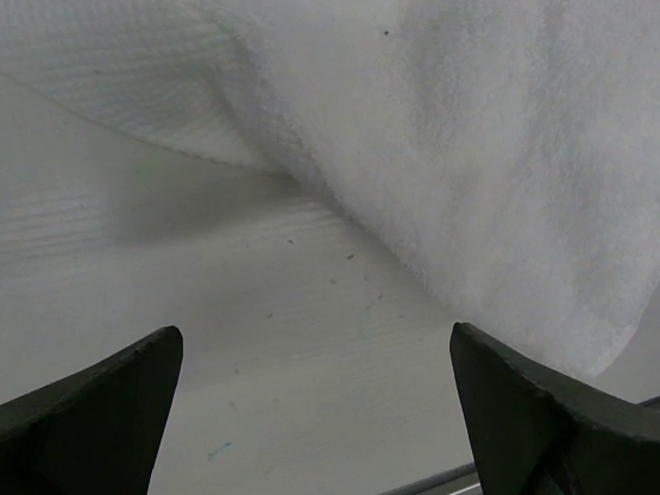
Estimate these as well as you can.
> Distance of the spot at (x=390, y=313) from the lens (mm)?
Around 260mm.
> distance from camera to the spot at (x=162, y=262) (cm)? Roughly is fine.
21cm, roughly.
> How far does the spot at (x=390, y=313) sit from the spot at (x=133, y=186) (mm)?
It comes to 147mm.
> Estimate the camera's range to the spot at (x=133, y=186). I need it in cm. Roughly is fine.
Depth: 19cm.
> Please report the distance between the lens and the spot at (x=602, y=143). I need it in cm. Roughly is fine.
About 26cm.
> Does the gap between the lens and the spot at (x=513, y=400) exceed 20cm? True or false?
false
